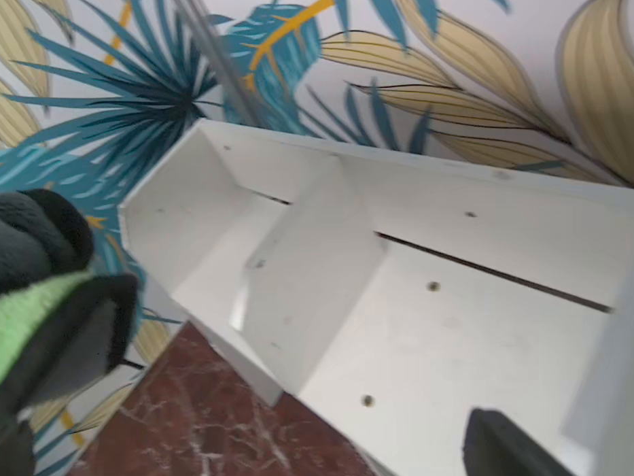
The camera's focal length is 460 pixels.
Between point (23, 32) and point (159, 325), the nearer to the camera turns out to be point (23, 32).
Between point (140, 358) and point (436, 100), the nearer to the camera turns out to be point (436, 100).
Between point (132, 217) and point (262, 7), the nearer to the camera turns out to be point (132, 217).
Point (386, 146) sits 710 mm from the camera.
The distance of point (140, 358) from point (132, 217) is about 494 mm.
